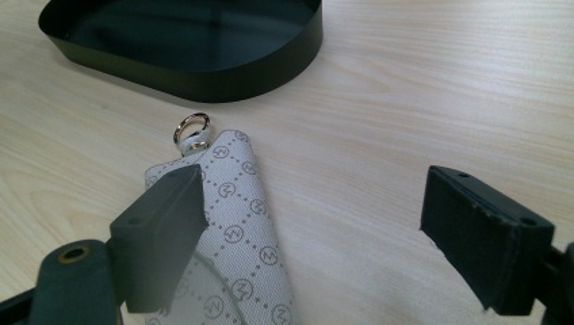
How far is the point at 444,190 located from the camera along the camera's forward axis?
8.4cm

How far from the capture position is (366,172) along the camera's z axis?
169 mm

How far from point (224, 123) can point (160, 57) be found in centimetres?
11.2

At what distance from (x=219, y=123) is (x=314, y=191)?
87mm

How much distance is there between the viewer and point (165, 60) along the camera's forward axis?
0.260 metres

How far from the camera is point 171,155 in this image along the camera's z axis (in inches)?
7.76

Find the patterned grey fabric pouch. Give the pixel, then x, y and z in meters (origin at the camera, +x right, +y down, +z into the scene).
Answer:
[237, 237], at (-0.021, 0.033, 0.129)

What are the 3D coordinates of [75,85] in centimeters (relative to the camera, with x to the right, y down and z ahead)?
(-18.9, -6.8, 26.2)

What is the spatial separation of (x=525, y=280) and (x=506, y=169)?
118 millimetres

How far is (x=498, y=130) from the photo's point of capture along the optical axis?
0.172 metres

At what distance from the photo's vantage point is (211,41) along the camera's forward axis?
26.4 centimetres

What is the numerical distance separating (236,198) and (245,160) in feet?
0.083

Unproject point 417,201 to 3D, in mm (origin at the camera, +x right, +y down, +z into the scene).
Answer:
(69, 21, 155)

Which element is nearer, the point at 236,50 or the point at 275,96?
the point at 275,96

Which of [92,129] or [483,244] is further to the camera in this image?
[92,129]

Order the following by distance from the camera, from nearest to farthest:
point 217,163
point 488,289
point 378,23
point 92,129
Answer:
1. point 488,289
2. point 217,163
3. point 92,129
4. point 378,23

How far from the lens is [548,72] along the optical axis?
192mm

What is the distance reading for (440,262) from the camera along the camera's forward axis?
13.6 cm
